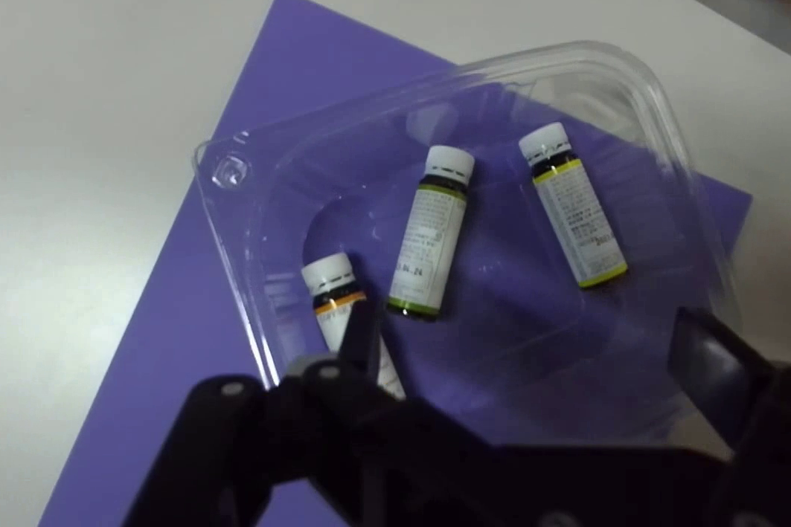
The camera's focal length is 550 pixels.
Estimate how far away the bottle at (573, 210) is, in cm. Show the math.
True size ≈ 7.6 cm
Opposite edges: (537, 129), (605, 281)
Apparent size = √((605 − 537)² + (281 − 129)²) = 167 px
Distance from the camera = focal length × true size / apparent size = 550 × 7.6 / 167 = 25.0 cm
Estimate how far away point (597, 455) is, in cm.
9.4
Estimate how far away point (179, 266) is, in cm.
25.3
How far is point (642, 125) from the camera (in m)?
0.280
